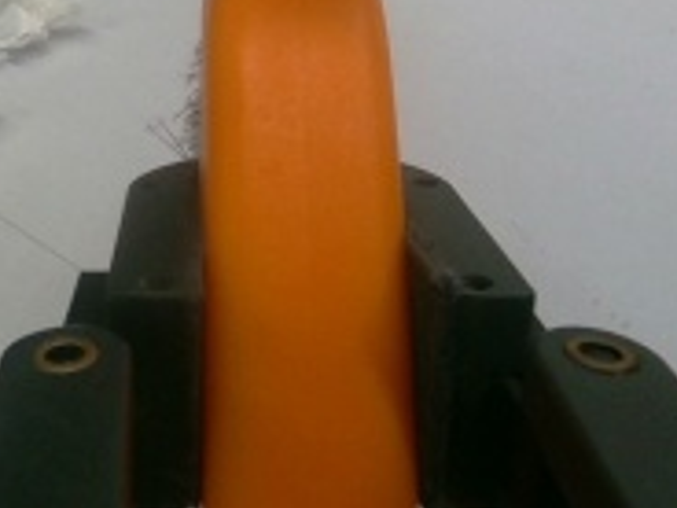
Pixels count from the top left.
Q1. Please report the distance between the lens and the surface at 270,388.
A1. Somewhere near 81 millimeters.

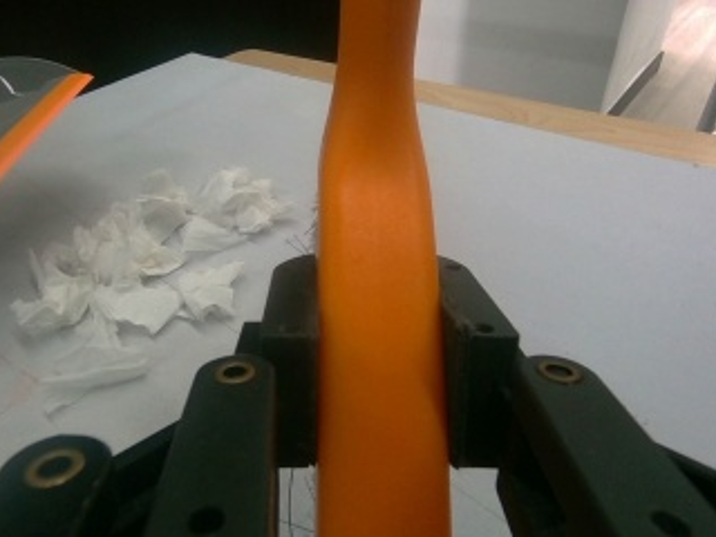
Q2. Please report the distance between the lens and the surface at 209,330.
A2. Somewhere near 254 millimeters.

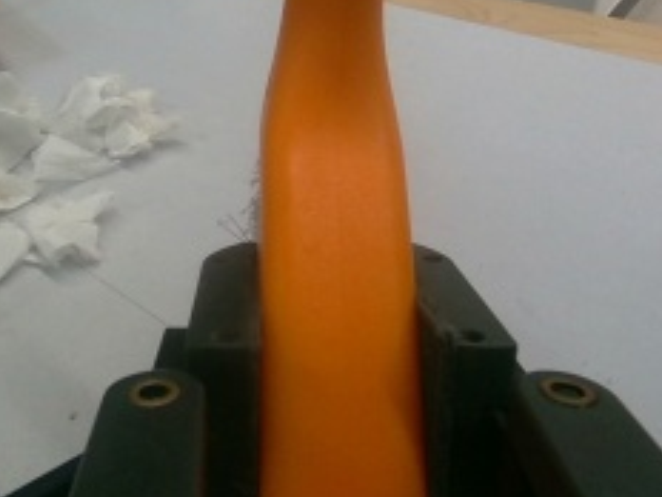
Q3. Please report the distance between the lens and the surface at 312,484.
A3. Somewhere near 77 millimeters.

